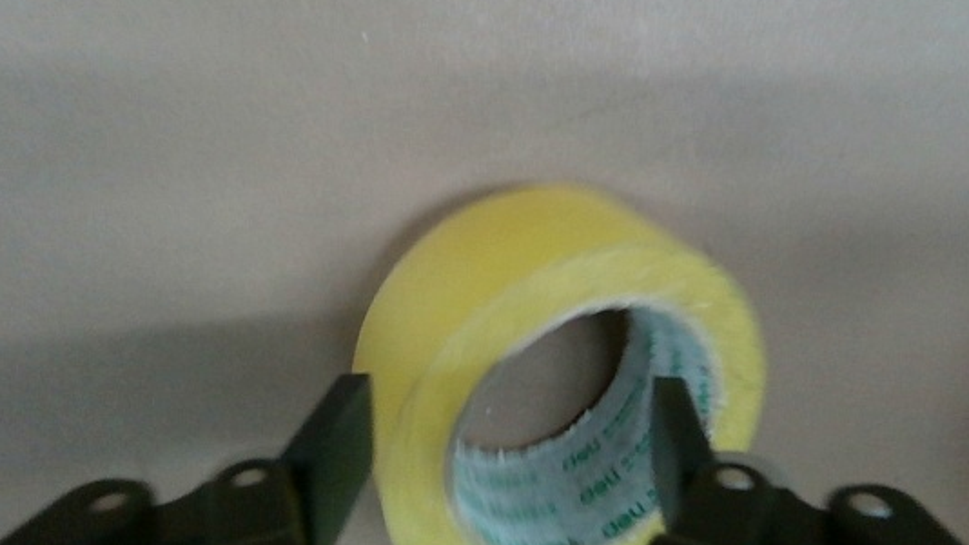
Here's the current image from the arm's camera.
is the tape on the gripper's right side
yes
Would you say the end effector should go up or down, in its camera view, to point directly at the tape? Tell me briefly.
Down, in its own frame.
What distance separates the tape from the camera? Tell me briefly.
214 millimeters from the camera.
